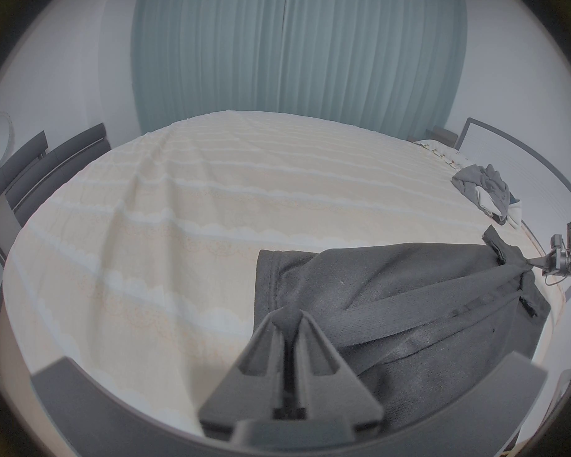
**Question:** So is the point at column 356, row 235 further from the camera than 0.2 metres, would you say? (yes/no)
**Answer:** No.

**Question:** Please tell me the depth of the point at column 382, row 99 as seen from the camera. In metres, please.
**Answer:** I'd say 1.04 metres.

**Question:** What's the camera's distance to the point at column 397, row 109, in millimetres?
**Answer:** 1070 millimetres, roughly.

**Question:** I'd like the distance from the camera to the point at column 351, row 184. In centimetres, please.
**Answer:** 24 centimetres or so.

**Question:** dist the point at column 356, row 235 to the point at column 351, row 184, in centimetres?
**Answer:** Approximately 12 centimetres.

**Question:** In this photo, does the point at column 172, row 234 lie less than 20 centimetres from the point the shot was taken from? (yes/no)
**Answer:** Yes.

